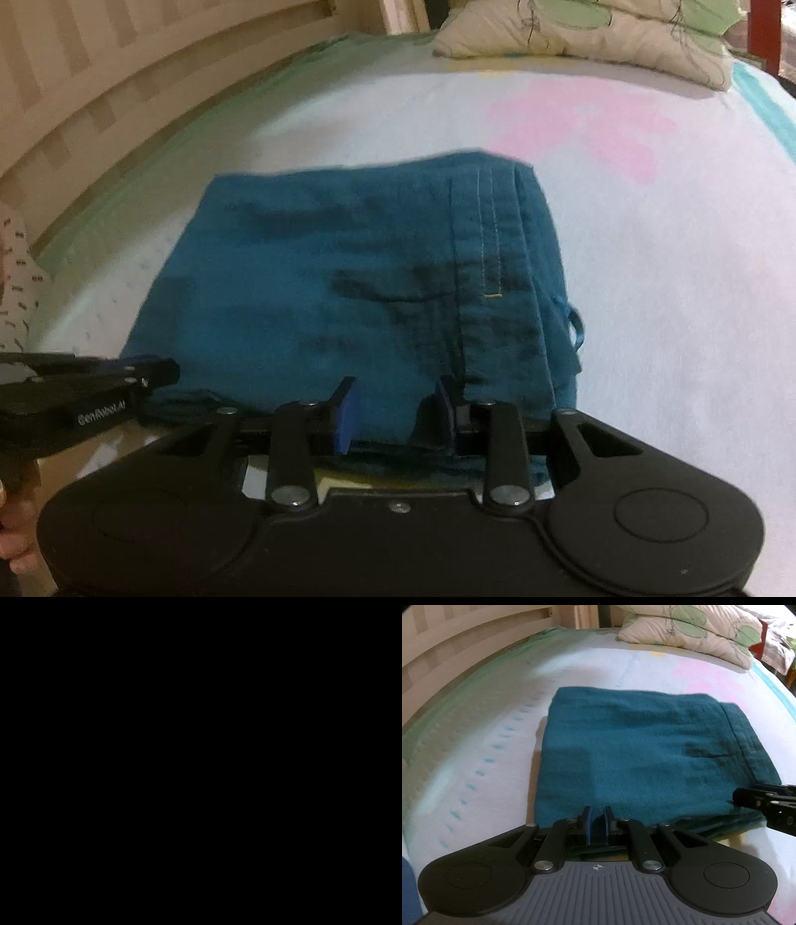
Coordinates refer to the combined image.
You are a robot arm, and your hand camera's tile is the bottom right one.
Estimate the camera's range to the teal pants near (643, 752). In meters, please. 0.163 m
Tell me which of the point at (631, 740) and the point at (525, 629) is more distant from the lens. the point at (525, 629)
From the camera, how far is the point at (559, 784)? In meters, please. 0.153 m
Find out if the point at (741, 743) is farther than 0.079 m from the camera yes
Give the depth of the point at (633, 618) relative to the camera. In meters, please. 0.504 m
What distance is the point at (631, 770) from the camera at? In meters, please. 0.154 m
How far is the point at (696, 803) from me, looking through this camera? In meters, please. 0.135 m
